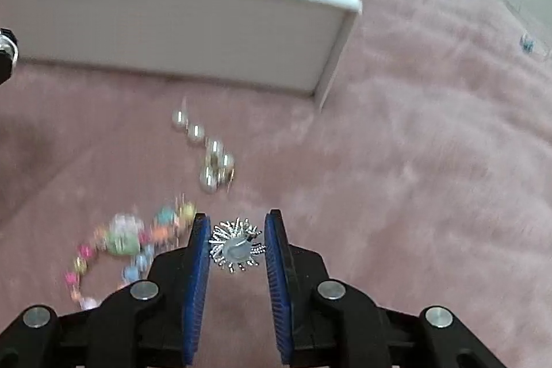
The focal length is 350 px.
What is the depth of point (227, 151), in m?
0.239
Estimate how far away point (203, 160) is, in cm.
23.3
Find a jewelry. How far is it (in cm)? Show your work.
Position in the image: (234, 241)
Edges: (231, 221), (241, 271)
Size in pixels = √((241 − 231)² + (271 − 221)²) = 51 px
True size ≈ 1.7 cm
Depth = focal length × true size ÷ size in pixels = 350 × 1.7 ÷ 51 = 11.7 cm
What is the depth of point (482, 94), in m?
0.302
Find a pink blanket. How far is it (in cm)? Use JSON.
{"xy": [480, 176], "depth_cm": 23.0}
